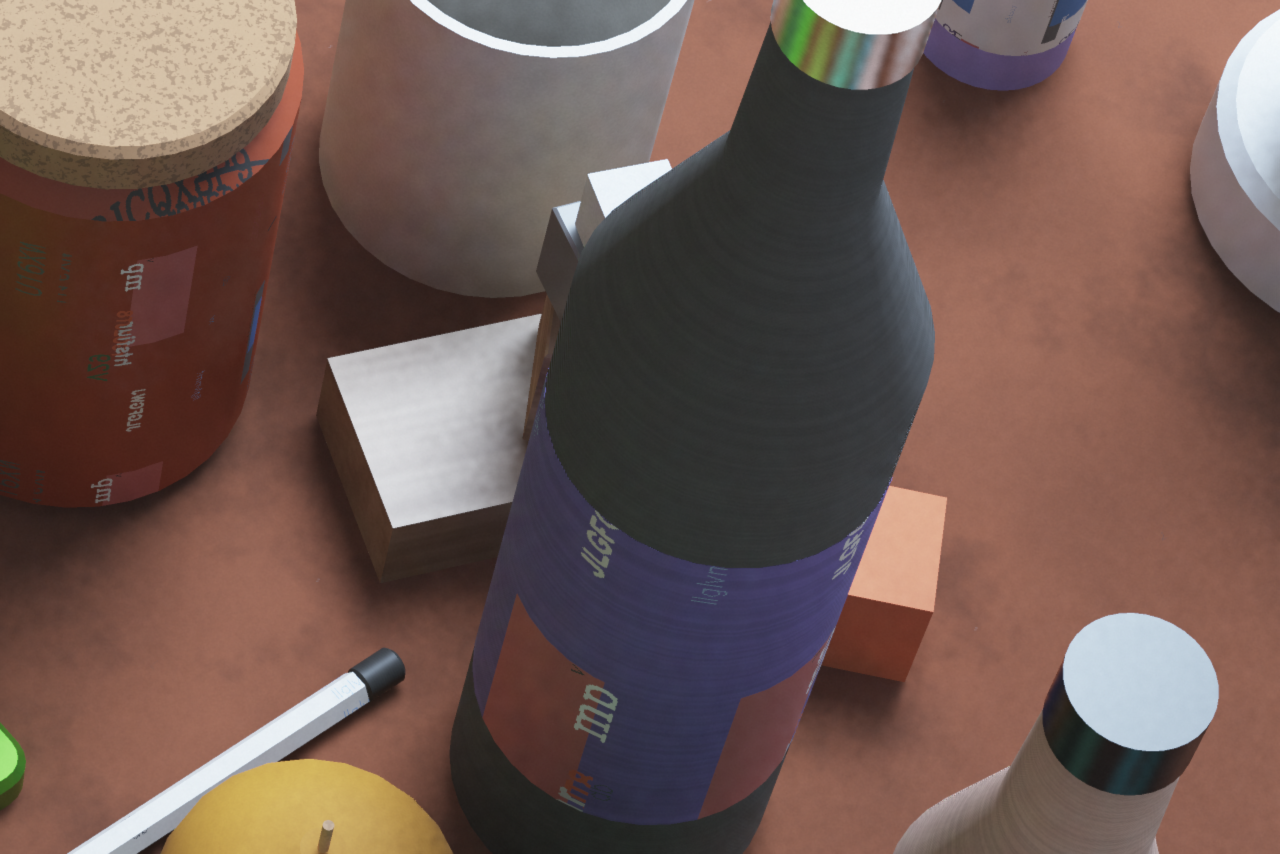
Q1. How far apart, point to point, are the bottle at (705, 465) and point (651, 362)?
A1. 24 millimeters.

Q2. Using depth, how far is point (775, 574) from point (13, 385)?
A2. 206 millimeters.

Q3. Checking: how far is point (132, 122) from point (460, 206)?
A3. 151 millimeters.

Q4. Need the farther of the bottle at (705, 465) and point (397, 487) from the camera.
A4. Point (397, 487).

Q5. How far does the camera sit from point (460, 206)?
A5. 1224 millimeters.

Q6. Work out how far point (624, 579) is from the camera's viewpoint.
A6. 1055 millimeters.

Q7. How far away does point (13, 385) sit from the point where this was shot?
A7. 1154 millimeters.

